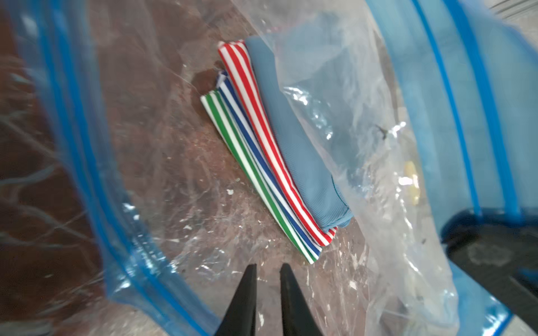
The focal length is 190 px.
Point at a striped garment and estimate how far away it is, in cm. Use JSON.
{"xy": [225, 86], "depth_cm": 15.3}
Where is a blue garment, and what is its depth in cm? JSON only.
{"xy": [329, 210], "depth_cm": 19.8}
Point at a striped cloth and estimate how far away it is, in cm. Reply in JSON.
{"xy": [215, 107], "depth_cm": 15.2}
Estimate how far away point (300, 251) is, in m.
0.208
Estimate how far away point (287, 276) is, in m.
0.082
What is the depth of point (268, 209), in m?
0.191
